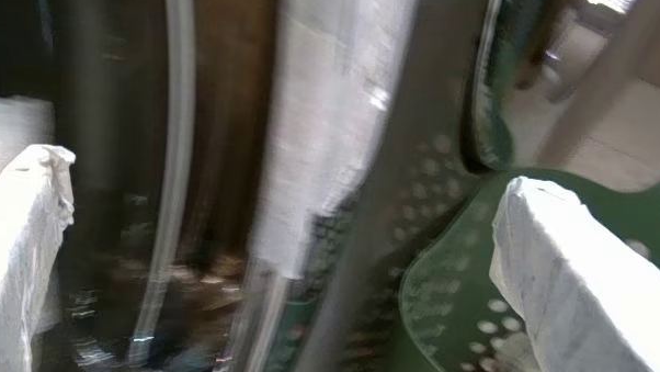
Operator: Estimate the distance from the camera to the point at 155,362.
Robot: 11.3 in
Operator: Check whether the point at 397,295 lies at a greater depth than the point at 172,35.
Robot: yes
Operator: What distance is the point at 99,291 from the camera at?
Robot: 10.3 in
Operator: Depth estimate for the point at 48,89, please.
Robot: 8.6 in
